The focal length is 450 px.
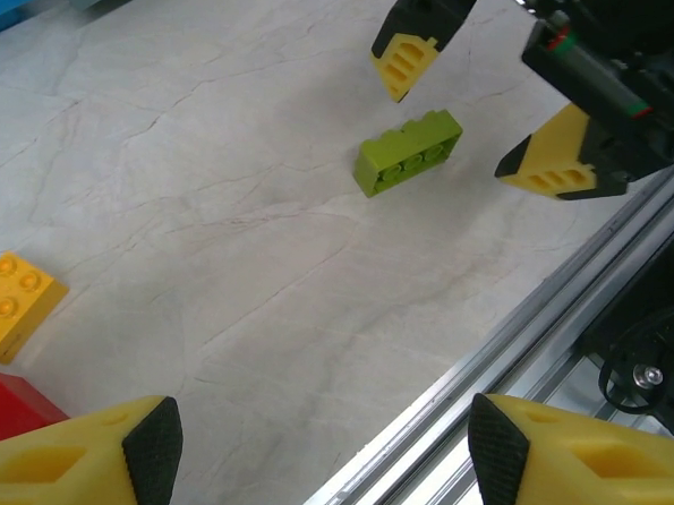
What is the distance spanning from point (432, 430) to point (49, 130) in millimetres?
293

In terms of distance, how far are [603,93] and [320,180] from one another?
0.539ft

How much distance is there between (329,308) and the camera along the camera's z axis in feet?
0.827

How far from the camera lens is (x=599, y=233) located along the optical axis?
0.958 feet

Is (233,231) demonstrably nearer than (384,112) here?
Yes

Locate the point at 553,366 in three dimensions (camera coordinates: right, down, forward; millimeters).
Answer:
(122, 65, 255)

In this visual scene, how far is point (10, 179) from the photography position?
0.260 m

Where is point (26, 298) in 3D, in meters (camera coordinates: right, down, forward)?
(-0.157, 0.023, 0.217)

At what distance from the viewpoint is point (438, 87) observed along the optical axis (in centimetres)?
32.4

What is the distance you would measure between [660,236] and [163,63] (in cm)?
35.4

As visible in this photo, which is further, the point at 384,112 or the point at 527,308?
the point at 384,112

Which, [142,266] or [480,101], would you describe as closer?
[142,266]

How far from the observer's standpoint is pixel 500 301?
0.265 m

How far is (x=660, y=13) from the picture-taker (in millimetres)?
136

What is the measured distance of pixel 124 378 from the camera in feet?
0.738

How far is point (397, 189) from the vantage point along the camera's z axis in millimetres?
287

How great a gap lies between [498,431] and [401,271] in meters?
0.187
